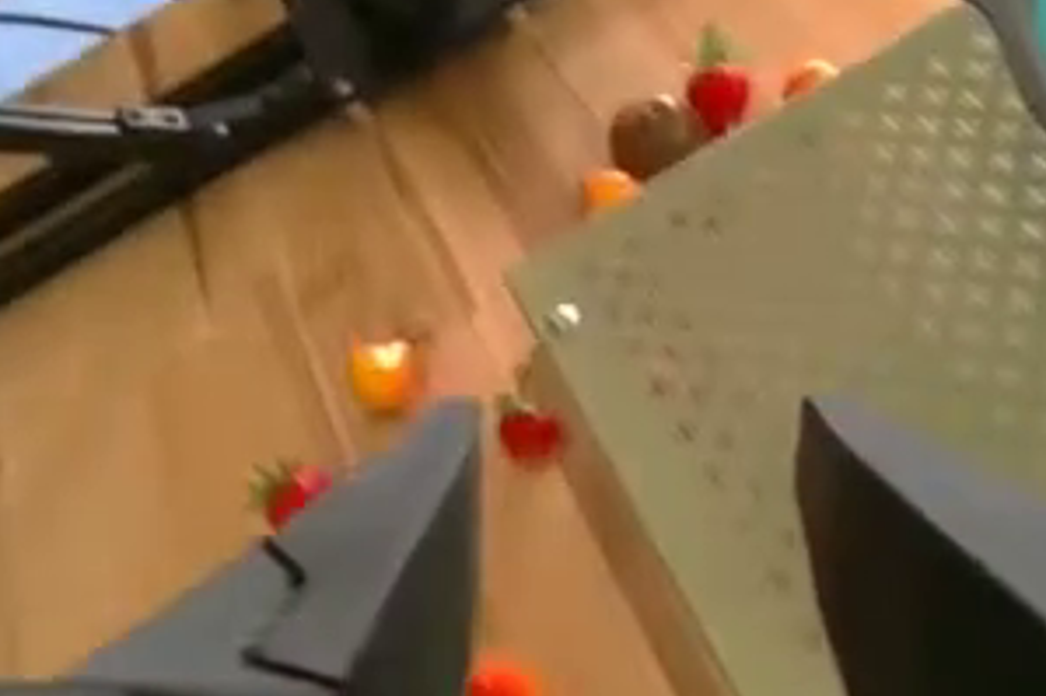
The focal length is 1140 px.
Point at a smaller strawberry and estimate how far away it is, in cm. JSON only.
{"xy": [533, 435], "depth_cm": 49.2}
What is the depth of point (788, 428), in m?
0.300
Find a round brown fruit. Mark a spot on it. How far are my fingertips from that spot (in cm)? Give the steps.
Where the fingertips would meet: pixel (660, 433), depth: about 10.9 cm
Round brown fruit: pixel (655, 134), depth: about 54.5 cm
Forward = object depth - fingertip depth = 54.5 - 10.9 = 43.6 cm
Right of the fingertips: about 4.0 cm
Down from the fingertips: about -6.9 cm
Total distance = sqrt(forward^2 + right^2 + down^2) = sqrt(43.6^2 + 4.0^2 + (-6.9)^2) = 44.3 cm
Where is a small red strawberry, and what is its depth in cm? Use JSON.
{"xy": [718, 89], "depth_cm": 55.1}
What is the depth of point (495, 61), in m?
0.644
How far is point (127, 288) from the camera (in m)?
0.637
